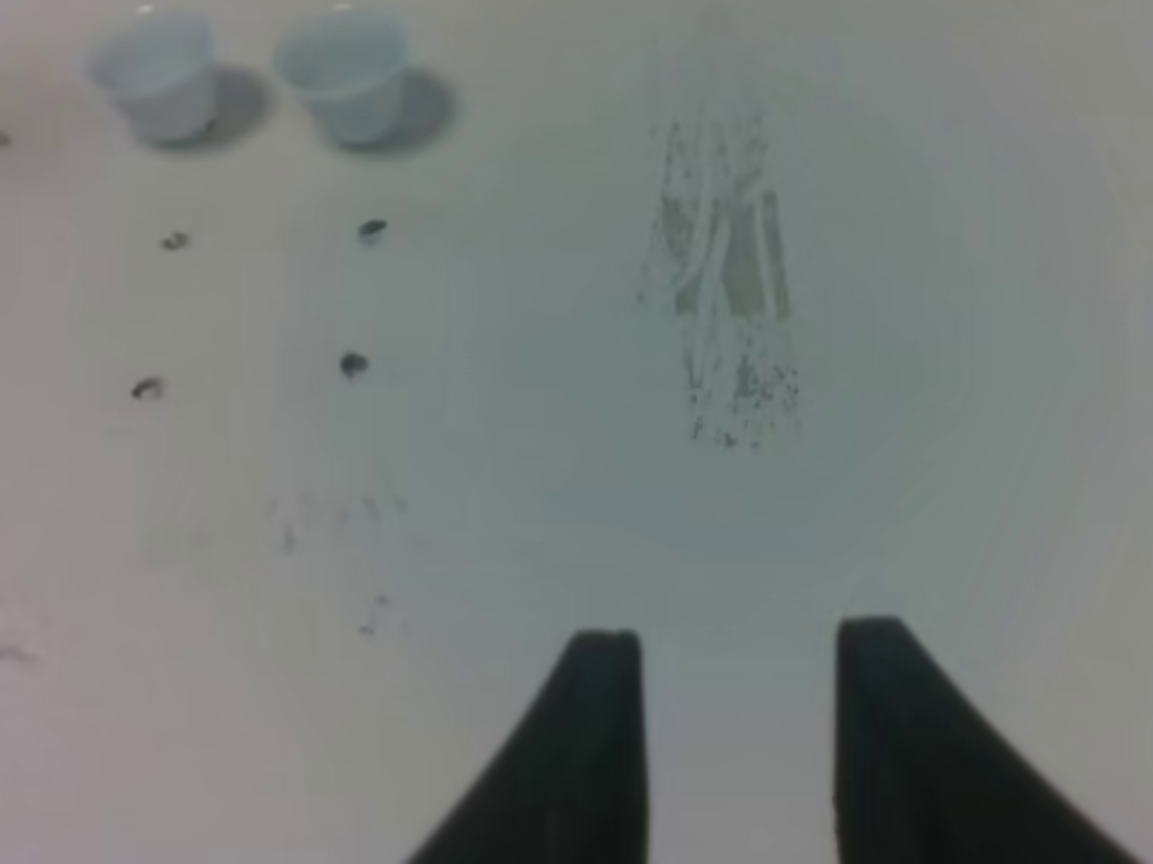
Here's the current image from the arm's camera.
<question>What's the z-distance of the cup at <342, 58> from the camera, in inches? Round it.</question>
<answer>Roughly 21 in from the viewpoint.</answer>
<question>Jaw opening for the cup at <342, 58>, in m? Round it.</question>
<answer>Best guess: 0.05 m.</answer>
